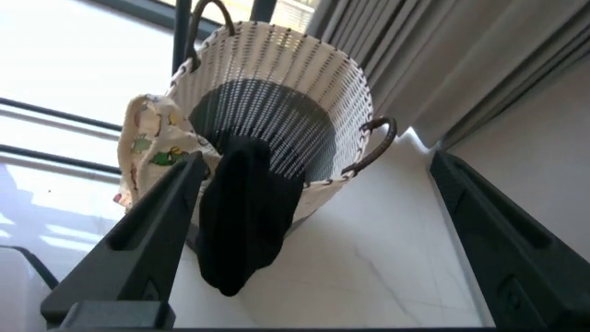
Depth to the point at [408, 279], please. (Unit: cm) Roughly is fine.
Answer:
From where the picture was taken, the point at [408, 279] is about 86 cm away.
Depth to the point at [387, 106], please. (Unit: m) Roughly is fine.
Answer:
Along the camera's viewing axis, the point at [387, 106] is 1.07 m out.
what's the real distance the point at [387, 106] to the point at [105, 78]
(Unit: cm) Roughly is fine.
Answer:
In the real scene, the point at [387, 106] and the point at [105, 78] are separated by 90 cm, point to point.
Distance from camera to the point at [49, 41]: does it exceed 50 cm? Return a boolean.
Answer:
True
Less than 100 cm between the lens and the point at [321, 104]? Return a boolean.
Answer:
True
